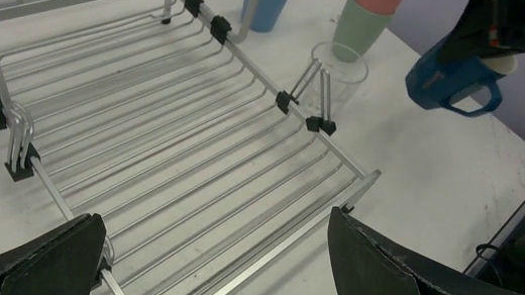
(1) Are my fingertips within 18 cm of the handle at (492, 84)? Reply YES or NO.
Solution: NO
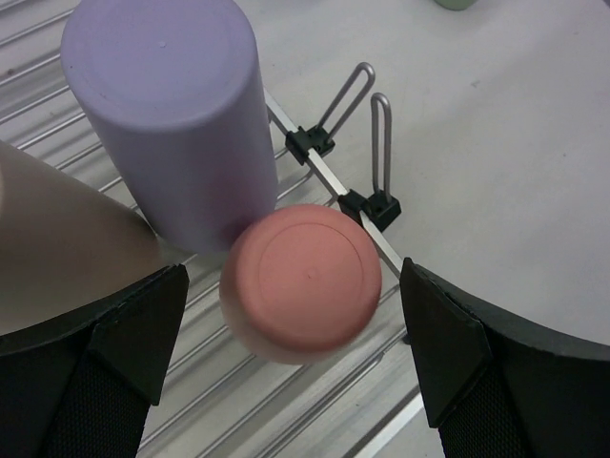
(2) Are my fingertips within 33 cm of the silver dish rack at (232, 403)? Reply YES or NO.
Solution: YES
